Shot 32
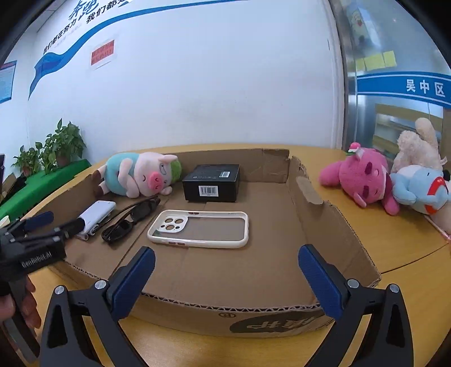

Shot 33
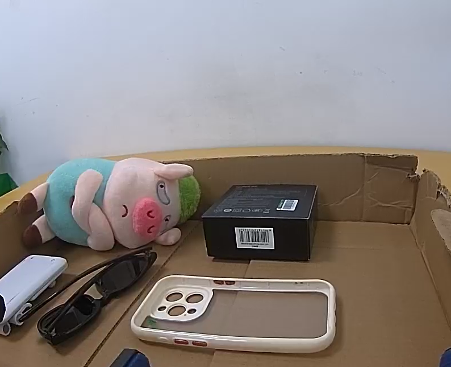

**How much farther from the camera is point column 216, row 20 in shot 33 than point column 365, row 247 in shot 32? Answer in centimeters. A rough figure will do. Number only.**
66

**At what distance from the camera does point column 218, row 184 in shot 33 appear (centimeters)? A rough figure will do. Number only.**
42

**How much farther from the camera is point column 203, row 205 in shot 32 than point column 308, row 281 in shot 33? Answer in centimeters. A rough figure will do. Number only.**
5

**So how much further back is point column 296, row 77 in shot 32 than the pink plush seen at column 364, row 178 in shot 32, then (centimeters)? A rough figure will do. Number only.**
40

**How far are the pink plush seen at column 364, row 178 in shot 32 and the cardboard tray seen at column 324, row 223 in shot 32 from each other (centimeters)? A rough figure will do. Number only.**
20

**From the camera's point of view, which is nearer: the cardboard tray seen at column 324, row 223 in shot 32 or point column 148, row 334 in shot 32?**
point column 148, row 334 in shot 32

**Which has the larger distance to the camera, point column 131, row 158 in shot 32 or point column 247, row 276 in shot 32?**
point column 131, row 158 in shot 32

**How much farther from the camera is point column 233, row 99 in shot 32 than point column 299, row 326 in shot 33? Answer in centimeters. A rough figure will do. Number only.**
54

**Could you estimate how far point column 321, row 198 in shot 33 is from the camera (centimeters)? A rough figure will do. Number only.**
39

